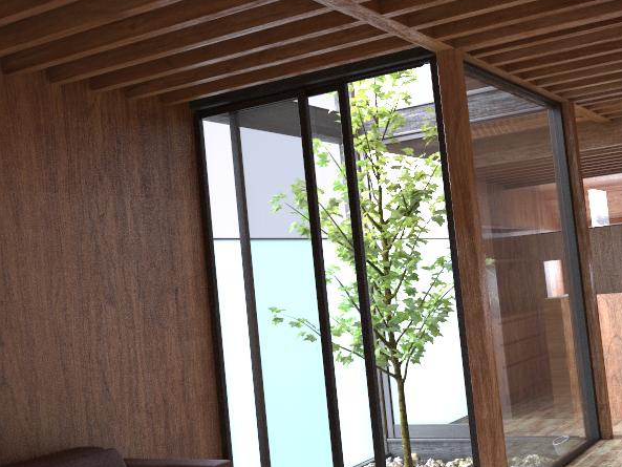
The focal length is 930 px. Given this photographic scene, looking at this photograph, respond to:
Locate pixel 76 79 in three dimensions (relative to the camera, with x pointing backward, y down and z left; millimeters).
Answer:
(-4455, -743, 1131)

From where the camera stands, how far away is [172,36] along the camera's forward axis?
411 centimetres

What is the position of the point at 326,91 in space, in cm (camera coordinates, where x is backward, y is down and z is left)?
(-505, -77, -8)

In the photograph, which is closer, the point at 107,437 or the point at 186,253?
the point at 107,437

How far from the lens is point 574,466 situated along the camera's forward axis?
551cm

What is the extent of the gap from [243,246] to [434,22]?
5.92 feet

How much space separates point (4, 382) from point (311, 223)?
1799 millimetres

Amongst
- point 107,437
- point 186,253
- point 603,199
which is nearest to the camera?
point 107,437

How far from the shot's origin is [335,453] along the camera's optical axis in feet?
16.2

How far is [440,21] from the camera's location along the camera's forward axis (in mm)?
4080

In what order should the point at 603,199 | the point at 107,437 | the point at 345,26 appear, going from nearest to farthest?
the point at 345,26 < the point at 107,437 < the point at 603,199

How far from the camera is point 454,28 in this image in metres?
4.32

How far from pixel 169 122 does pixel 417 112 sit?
2.37m

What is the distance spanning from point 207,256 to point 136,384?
930 mm

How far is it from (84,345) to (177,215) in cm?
103

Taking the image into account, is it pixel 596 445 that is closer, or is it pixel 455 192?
pixel 455 192

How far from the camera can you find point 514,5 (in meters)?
3.95

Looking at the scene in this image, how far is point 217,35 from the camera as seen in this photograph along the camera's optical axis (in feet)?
13.1

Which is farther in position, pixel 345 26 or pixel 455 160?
pixel 455 160

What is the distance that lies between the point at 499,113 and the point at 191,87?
69.3 inches

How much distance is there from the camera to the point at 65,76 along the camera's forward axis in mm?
4441

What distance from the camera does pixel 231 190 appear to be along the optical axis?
532 centimetres

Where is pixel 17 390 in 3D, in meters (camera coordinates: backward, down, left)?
(-4.11, 0.70, 1.30)
